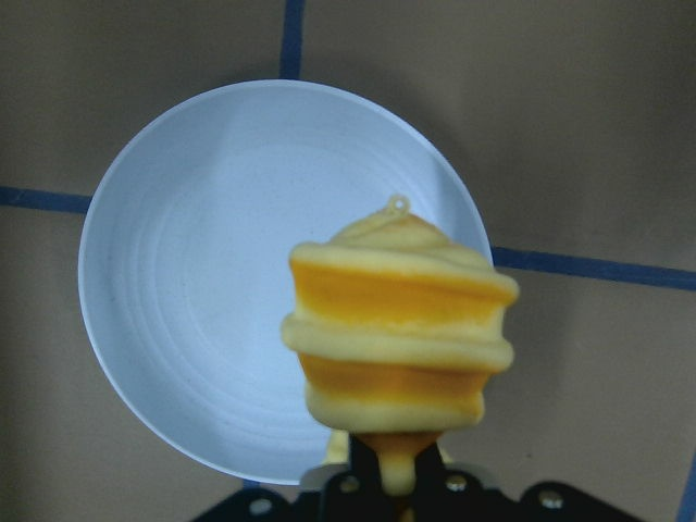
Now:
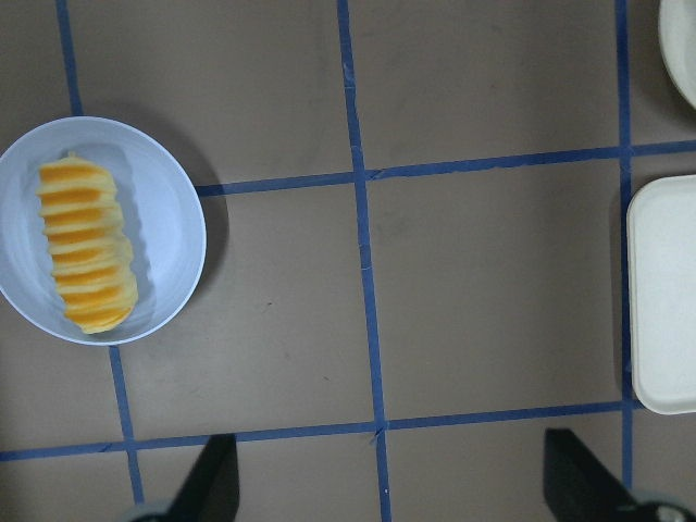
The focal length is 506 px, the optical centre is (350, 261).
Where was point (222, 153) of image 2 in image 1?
[529, 197]
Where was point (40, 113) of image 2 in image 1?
[221, 53]
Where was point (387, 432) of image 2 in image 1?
out of view
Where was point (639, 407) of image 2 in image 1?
out of view
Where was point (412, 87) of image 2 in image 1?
out of view
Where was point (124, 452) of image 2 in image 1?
out of view
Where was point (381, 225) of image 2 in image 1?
out of view
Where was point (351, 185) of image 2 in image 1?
out of view
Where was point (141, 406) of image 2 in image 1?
out of view
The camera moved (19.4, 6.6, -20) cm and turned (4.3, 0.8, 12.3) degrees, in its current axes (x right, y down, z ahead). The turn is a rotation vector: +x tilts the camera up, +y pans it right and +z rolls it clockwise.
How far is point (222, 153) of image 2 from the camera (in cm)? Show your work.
Match in image 1: (529, 197)
Lens distortion: small
Corrected for the turn = (529, 197) rotated by (-4.3, -0.8, -12.3) degrees = (506, 200)
Shift in x = 506 - 222 = 284 px
Pixels from centre = 506 - 350 = 156 px
Depth = (focal length * move right - pixels from centre * move ahead) / shift = (506 * 19.4 - 156 * (-20)) / 284 = (9816.4 - (-3120)) / 284 = 12936.4 / 284 = 45.6 cm
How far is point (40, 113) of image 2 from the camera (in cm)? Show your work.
Match in image 1: (221, 53)
Lens distortion: small
Corrected for the turn = (221, 53) rotated by (-4.3, -0.8, -12.3) degrees = (180, 127)
Shift in x = 180 - 40 = 140 px
Pixels from centre = 180 - 350 = -170 px
Depth = (focal length * move right - pixels from centre * move ahead) / shift = (506 * 19.4 - (-170) * (-20)) / 140 = (9816.4 - 3400) / 140 = 6416.4 / 140 = 45.8 cm
